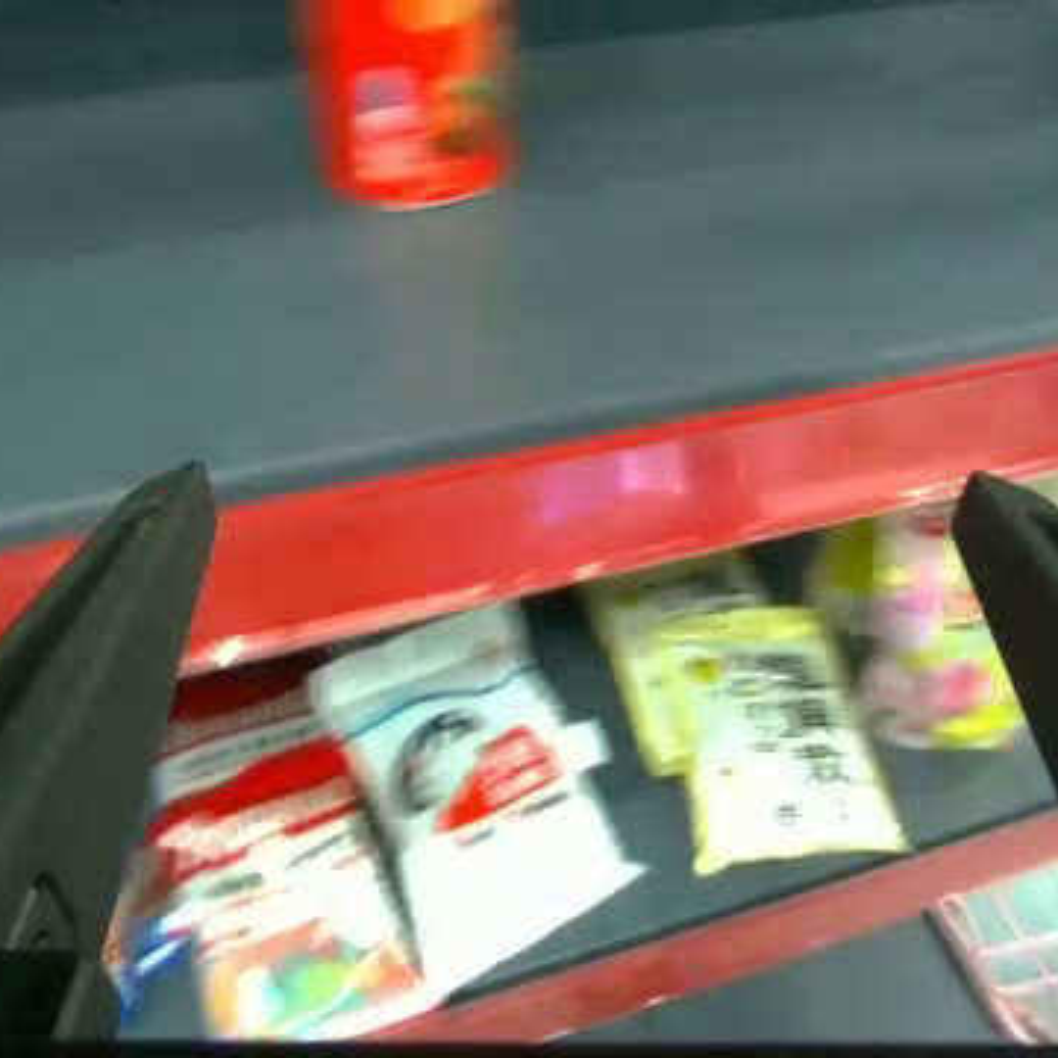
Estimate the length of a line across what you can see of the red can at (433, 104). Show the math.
Physical size ≈ 7.0 cm
Edge pixels: (315, 104), (504, 104)
Size in the image = 504 − 315 = 189 px
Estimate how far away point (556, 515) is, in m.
0.265
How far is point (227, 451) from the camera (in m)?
0.257
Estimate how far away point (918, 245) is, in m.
0.332
